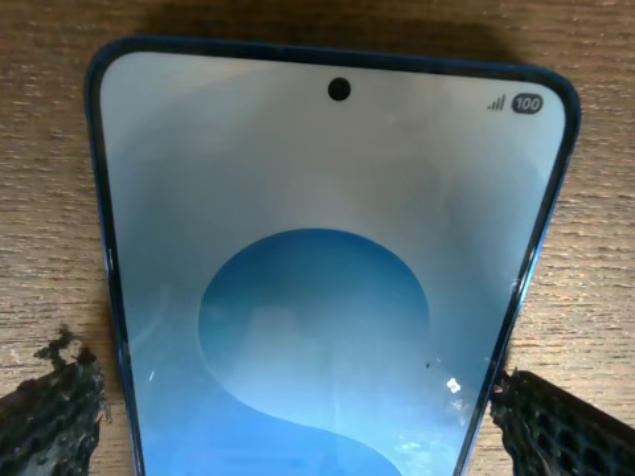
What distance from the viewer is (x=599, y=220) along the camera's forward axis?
86 millimetres

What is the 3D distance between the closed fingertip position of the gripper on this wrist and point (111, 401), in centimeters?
4.6

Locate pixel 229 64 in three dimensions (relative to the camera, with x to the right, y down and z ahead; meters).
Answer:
(-0.013, -0.025, 0.062)

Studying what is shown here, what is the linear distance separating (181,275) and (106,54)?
0.121 ft

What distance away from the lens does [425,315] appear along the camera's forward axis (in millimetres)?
82

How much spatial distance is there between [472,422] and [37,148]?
103mm

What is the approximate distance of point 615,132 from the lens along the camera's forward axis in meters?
0.079

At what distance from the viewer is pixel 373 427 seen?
0.306ft

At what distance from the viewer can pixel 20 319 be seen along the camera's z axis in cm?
8.9

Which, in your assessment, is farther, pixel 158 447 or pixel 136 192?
pixel 158 447

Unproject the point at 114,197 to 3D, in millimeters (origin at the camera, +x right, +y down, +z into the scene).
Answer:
(-33, -7, 70)

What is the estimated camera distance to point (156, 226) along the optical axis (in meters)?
0.072

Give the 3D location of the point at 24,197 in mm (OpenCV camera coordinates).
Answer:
(-55, -8, 78)

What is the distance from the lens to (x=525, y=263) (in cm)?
7.9

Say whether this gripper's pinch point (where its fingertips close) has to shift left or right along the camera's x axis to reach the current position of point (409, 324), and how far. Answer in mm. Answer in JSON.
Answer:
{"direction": "right", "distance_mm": 21}

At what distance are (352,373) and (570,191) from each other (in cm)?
5.5

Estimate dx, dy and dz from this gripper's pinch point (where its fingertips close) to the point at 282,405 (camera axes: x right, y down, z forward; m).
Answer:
(-0.004, 0.001, -0.006)

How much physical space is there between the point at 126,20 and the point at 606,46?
79 mm

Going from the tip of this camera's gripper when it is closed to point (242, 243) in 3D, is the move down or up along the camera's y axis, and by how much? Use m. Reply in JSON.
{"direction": "up", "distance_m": 0.033}

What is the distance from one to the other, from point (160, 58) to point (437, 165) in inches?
1.78

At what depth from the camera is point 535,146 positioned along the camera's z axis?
0.069 metres

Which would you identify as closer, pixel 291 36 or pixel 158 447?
pixel 291 36

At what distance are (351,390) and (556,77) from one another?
2.73 inches

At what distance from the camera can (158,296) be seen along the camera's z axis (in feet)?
0.255
